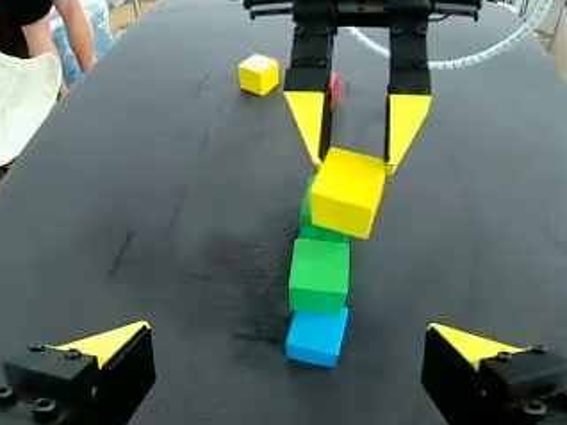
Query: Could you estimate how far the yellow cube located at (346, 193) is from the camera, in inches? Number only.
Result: 6.9
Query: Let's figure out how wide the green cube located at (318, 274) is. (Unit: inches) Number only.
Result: 1.2
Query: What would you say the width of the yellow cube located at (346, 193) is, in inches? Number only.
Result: 1.3
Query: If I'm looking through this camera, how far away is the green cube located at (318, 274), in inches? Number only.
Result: 7.6
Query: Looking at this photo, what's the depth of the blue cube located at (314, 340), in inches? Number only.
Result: 7.8
